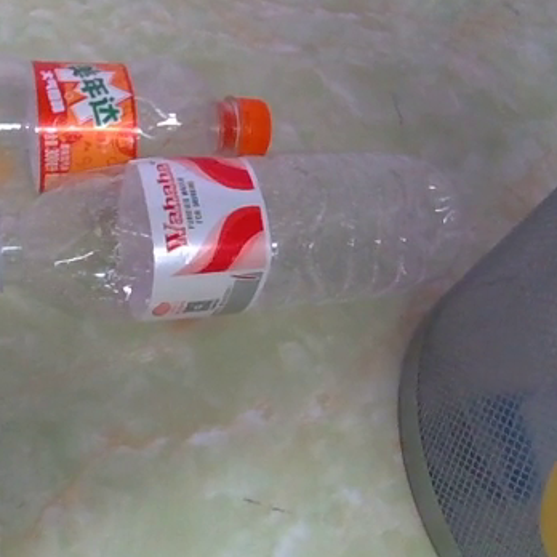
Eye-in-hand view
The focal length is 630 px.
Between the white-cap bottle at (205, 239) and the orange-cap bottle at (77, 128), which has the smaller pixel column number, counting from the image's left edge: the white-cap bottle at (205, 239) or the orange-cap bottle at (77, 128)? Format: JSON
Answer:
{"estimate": "the orange-cap bottle"}
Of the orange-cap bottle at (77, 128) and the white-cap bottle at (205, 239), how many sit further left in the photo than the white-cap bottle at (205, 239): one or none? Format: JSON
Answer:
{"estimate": "one"}
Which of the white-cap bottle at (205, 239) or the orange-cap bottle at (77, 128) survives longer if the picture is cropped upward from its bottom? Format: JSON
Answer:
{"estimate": "the orange-cap bottle"}
